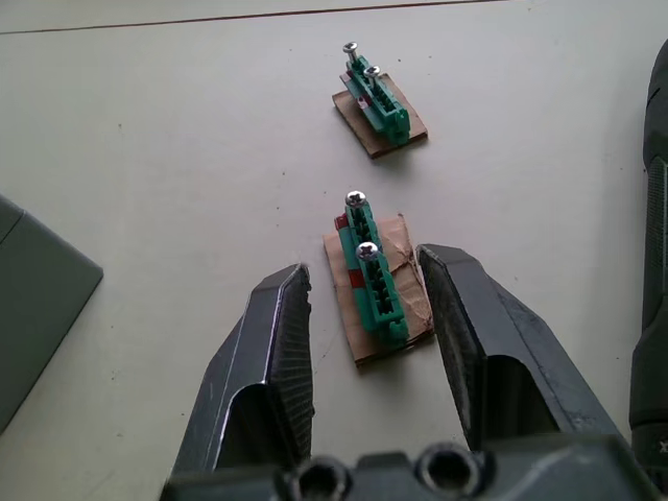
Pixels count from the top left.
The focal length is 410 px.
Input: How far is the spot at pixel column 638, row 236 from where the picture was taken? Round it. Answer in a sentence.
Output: In camera coordinates, the spot at pixel column 638, row 236 has a depth of 12 centimeters.
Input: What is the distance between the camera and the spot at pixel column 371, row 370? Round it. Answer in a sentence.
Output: The distance between the lens and the spot at pixel column 371, row 370 is 11 centimeters.
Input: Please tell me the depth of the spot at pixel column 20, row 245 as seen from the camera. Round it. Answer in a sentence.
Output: The distance between the camera and the spot at pixel column 20, row 245 comes out to 12 centimeters.
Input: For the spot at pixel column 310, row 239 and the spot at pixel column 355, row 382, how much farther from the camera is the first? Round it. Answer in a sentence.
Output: The depth of the spot at pixel column 310, row 239 exceeds that of the spot at pixel column 355, row 382 by 3 centimeters.
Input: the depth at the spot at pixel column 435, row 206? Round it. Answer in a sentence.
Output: The distance between the lens and the spot at pixel column 435, row 206 is 14 centimeters.
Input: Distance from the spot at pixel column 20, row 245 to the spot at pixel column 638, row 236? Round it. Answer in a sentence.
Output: The real-world distance between the spot at pixel column 638, row 236 and the spot at pixel column 20, row 245 is approximately 18 centimeters.
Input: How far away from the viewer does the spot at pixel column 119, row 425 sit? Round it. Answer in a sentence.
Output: Measured from the camera, the spot at pixel column 119, row 425 is 11 centimeters away.
